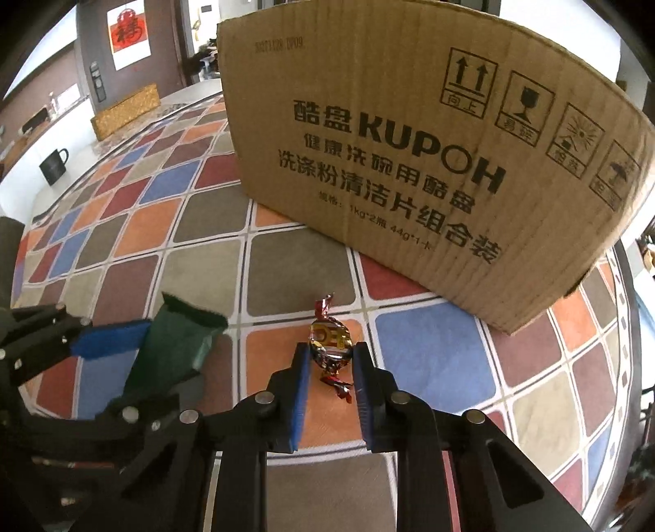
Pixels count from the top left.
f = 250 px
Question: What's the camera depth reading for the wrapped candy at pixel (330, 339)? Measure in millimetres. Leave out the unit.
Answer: 120

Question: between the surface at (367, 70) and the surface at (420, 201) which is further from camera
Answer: surface at (420, 201)

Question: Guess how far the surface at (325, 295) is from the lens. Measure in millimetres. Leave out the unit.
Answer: 151

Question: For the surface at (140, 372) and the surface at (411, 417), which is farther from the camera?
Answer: surface at (140, 372)

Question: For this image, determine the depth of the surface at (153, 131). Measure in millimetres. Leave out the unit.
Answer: 363

